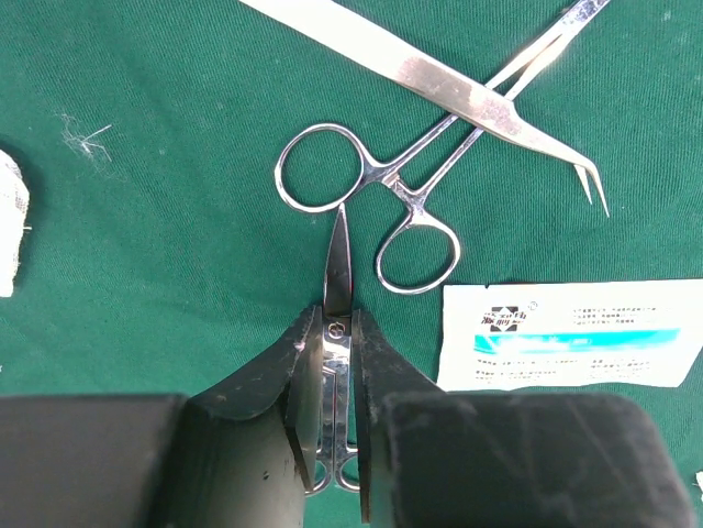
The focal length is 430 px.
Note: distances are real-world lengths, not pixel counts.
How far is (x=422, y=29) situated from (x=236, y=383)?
3.76 inches

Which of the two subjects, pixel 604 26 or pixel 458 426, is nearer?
pixel 458 426

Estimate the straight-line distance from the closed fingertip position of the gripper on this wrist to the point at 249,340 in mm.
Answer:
35

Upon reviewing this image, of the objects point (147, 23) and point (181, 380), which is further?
point (181, 380)

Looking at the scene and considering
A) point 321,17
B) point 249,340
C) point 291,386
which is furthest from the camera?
point 249,340

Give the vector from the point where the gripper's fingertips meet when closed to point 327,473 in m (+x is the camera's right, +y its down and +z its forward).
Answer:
(-0.006, 0.072, 0.036)

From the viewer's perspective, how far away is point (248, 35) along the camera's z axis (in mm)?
110

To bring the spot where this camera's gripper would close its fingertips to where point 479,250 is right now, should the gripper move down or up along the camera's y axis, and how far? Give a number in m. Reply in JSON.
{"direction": "up", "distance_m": 0.023}

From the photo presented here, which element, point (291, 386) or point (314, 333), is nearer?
point (291, 386)

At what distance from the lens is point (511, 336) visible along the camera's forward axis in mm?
152

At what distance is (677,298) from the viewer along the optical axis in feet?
0.473

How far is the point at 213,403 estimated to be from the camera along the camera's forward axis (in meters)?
0.071

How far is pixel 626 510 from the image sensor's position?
0.028 meters

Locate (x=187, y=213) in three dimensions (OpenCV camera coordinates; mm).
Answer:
(-52, -18, 134)

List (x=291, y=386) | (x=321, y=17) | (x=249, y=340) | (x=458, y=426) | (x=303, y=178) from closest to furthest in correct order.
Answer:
1. (x=458, y=426)
2. (x=291, y=386)
3. (x=321, y=17)
4. (x=303, y=178)
5. (x=249, y=340)

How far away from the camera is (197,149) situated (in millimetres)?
124

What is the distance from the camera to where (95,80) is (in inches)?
4.55

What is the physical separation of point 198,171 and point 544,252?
0.111m

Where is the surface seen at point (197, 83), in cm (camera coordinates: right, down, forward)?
(-4.2, -5.0, 11.5)

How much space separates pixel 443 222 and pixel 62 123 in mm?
115

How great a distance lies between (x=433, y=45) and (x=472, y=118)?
22 mm

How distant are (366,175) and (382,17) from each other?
4.1 cm

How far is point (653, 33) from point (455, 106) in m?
0.051

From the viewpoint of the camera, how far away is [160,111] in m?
0.119

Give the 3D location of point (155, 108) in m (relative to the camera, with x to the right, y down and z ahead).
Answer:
(-0.055, -0.045, 0.119)

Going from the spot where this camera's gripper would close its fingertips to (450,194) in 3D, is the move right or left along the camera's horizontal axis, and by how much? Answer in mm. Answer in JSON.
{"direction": "right", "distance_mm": 35}

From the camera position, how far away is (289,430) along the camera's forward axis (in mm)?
79
